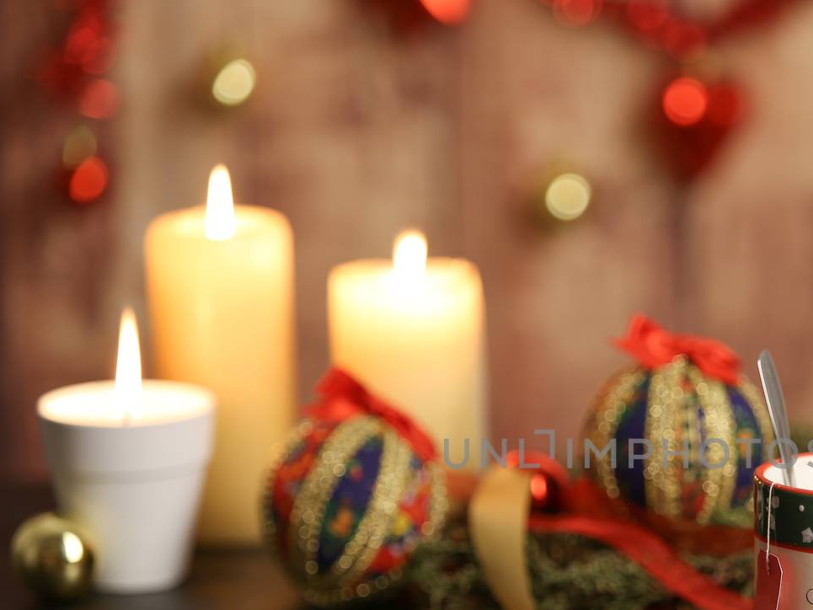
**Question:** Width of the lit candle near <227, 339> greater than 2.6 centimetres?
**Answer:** yes

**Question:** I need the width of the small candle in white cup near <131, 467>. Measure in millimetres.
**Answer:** 67 millimetres

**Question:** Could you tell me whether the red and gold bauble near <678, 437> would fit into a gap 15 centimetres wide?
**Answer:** yes

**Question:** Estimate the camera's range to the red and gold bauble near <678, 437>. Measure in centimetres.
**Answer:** 95.6 centimetres

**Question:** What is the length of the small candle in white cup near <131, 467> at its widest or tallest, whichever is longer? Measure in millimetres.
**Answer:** 118 millimetres

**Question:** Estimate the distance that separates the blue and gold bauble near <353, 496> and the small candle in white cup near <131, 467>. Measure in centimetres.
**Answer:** 10.5 centimetres

